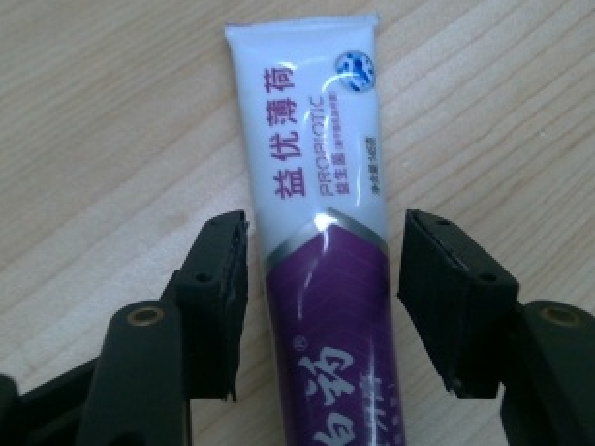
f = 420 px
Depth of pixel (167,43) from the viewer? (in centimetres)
13 cm.
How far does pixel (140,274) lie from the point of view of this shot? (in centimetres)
13 cm.
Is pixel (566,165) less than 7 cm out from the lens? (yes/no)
No.
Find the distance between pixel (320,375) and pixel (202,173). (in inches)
3 in.
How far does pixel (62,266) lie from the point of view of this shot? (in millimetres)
125 mm.
